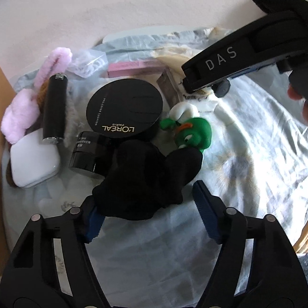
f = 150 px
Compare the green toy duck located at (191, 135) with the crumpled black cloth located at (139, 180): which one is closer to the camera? crumpled black cloth
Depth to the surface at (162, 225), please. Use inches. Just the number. 4.7
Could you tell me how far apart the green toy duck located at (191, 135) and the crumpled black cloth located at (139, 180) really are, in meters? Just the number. 0.059
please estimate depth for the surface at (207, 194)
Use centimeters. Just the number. 9.8
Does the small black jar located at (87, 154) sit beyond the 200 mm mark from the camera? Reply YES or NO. NO
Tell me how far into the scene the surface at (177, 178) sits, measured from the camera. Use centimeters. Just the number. 10.7
